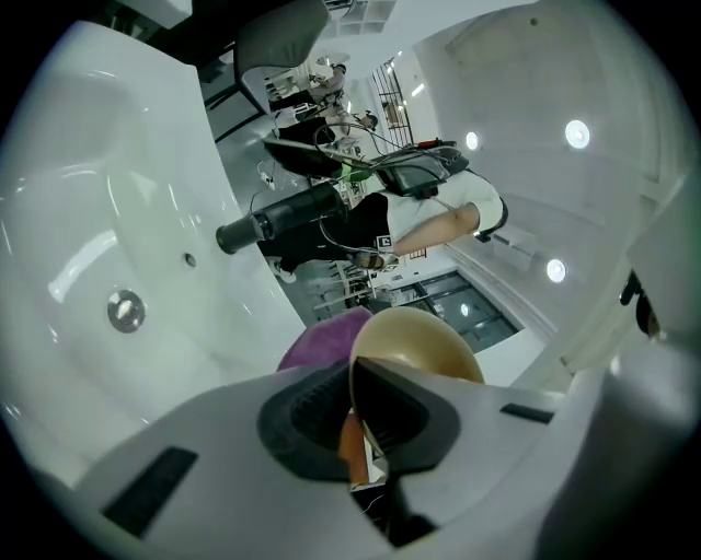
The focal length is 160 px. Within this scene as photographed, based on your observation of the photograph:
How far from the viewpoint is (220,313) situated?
201 millimetres

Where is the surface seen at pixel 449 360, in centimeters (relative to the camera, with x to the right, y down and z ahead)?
(9.1, 7.7, 13.1)

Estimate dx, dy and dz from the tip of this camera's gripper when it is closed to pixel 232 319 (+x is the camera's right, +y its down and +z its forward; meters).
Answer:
(-0.193, 0.013, 0.112)

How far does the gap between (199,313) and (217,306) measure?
0.03 m

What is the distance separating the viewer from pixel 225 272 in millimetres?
223

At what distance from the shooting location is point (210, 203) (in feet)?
0.65

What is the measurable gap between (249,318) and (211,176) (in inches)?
9.86

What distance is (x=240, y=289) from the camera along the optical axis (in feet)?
0.83

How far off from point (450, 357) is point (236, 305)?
0.30 meters

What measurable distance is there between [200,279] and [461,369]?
31.8 cm

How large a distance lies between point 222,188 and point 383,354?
0.34 meters

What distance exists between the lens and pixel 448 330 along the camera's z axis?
13.4cm

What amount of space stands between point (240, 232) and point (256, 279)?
116mm

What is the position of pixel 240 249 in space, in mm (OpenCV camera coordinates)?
(-200, -51, 264)

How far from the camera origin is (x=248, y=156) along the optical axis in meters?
1.09

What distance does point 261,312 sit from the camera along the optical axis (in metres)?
0.30

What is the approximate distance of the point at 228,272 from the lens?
23.0cm

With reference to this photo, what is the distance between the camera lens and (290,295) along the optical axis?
5.209ft

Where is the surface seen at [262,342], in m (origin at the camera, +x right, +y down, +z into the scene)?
(-0.169, 0.124, 0.280)
